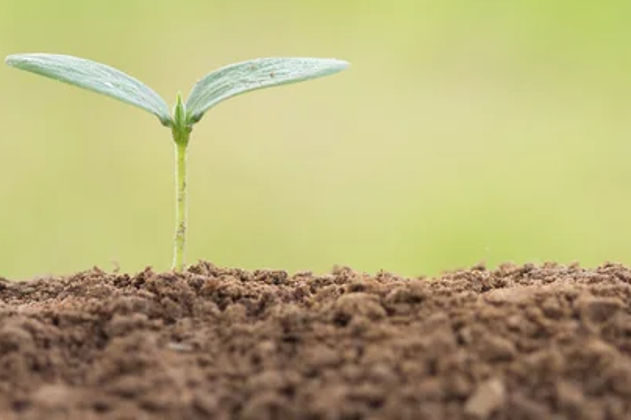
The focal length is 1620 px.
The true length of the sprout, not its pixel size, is 7 centimetres.
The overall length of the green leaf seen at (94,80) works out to 4 centimetres.
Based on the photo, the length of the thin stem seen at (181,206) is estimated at 3 centimetres.
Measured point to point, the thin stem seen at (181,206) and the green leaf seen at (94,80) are 3 centimetres apart.
